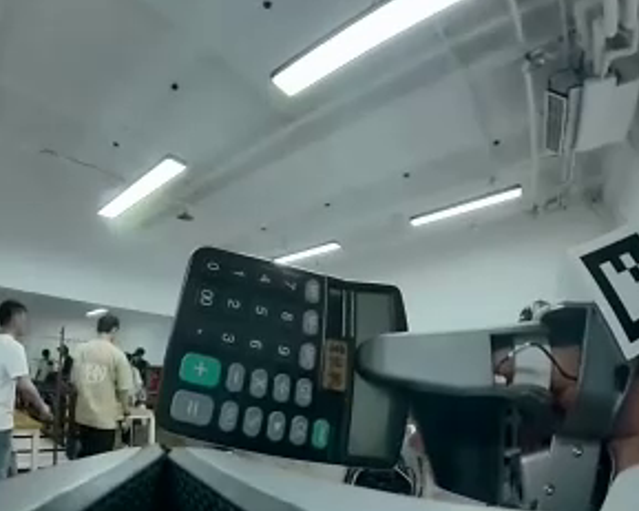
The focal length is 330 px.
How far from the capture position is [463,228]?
515.3cm

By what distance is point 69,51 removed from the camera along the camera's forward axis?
6.080 ft

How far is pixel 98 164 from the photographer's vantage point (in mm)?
3040

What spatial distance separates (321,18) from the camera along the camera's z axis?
2.28 m

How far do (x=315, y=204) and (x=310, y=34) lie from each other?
7.581ft

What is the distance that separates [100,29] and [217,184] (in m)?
2.19

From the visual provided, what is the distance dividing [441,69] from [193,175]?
2653 mm

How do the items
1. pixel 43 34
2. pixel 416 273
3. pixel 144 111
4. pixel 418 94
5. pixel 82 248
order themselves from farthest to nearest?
pixel 416 273 → pixel 82 248 → pixel 418 94 → pixel 144 111 → pixel 43 34

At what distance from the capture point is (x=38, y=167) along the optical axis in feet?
9.04

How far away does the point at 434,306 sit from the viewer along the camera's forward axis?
5.08 meters

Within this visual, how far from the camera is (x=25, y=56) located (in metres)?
1.69

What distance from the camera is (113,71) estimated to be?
2.17 m

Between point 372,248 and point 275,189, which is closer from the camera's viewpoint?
point 275,189

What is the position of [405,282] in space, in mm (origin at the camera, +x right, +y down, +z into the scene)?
(1291, 381, 5309)

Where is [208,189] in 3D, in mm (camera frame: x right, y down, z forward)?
(-1270, -823, 3848)

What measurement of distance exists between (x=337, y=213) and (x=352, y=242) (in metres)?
0.90

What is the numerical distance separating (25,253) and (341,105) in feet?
12.13

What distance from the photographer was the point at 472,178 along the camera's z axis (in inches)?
168.02

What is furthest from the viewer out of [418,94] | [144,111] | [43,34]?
[418,94]

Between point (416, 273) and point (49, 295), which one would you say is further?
point (416, 273)

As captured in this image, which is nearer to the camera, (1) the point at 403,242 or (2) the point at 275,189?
(2) the point at 275,189

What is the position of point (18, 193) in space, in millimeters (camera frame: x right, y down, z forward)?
(-3346, -845, 2757)

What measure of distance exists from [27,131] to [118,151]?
974 mm
